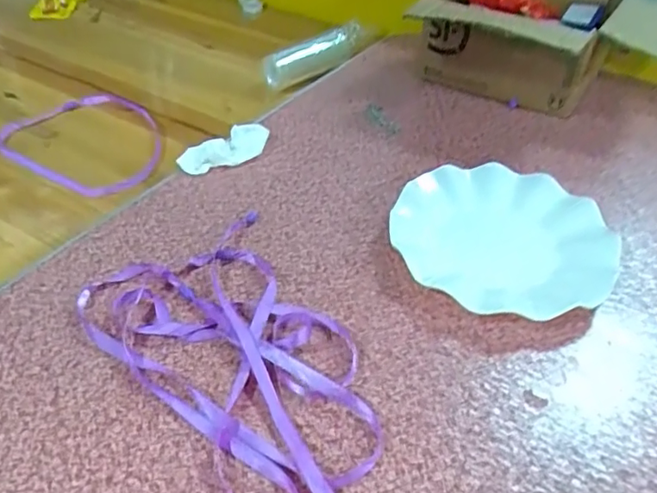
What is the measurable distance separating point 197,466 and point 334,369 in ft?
0.37

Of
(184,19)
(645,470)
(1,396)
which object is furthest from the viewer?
(184,19)

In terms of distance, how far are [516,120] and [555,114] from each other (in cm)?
4.6

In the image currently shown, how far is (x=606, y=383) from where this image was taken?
373 millimetres

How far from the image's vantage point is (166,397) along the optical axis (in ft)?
1.20

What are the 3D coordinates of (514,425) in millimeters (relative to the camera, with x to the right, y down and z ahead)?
(121, 117, 351)

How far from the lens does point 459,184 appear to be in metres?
0.50

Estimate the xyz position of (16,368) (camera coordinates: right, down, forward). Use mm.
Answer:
(-223, 87, 385)

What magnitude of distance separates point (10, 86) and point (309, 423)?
0.68 m

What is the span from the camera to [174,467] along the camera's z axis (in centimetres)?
33.3

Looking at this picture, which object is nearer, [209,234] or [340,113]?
[209,234]

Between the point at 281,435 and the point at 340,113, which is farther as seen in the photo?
the point at 340,113

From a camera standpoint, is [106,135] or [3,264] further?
[106,135]

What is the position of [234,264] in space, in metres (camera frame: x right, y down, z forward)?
(-0.080, 0.015, 0.459)

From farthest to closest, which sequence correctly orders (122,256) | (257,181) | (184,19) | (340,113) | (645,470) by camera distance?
(184,19) > (340,113) > (257,181) > (122,256) > (645,470)

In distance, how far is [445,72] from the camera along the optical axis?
2.149 ft

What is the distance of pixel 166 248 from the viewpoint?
0.47m

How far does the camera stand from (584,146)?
1.898ft

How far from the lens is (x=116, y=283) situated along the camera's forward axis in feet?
1.45

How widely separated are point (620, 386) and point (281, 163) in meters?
0.36

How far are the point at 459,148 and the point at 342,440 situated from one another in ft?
1.13

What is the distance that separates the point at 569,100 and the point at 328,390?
0.44 meters

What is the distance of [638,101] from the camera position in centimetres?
63.9
